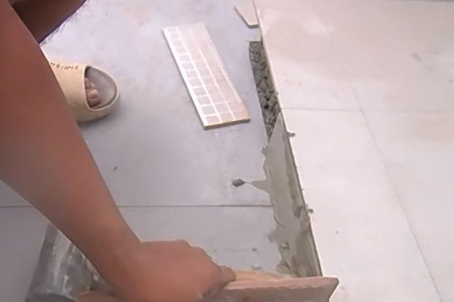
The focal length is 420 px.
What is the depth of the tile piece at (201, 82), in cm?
80.5
